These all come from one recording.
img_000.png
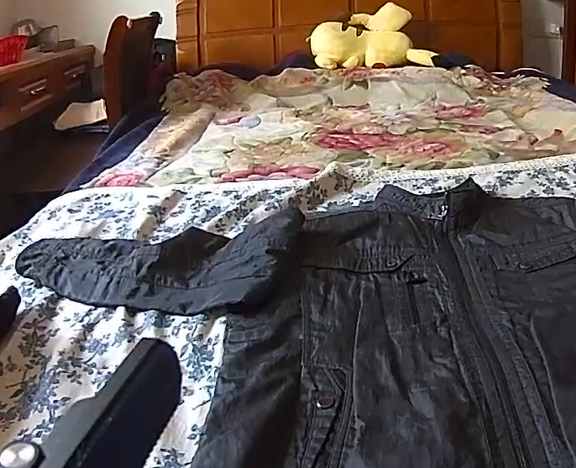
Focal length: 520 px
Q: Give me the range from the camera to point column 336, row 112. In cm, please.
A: 151.7
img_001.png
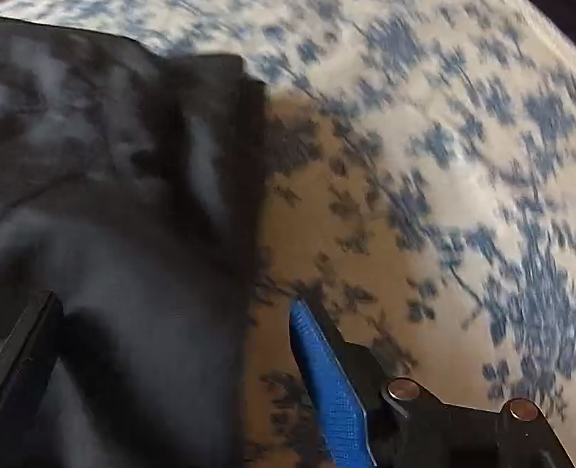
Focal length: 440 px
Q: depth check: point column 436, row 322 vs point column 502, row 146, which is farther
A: point column 502, row 146
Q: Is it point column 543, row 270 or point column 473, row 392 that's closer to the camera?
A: point column 473, row 392
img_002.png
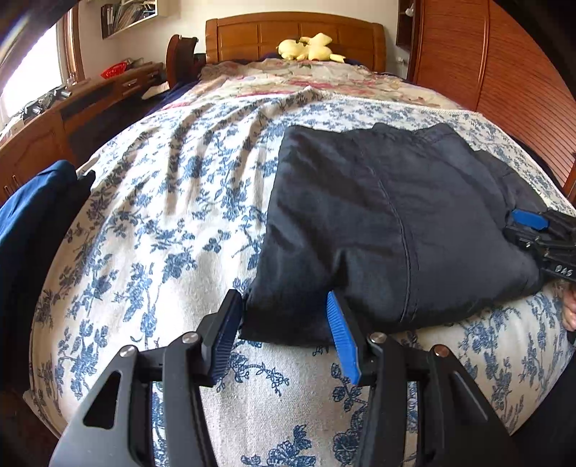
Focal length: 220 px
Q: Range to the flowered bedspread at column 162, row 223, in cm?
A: 20.9
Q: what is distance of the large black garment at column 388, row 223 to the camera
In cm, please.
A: 13.9
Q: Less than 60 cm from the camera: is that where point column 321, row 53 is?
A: No.
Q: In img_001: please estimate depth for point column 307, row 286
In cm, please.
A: 23.3
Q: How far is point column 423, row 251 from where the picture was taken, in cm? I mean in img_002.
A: 12.0
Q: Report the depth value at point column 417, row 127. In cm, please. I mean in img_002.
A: 44.1
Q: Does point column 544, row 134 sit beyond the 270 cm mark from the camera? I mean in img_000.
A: No.
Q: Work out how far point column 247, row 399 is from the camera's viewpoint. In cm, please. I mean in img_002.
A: 9.1
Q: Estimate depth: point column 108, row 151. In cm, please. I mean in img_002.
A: 37.2
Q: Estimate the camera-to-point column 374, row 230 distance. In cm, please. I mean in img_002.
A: 13.5
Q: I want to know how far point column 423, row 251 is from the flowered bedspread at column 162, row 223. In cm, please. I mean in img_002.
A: 23.6
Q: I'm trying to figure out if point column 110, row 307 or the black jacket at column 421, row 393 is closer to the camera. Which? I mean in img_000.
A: black jacket at column 421, row 393
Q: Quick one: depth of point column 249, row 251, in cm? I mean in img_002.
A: 17.8
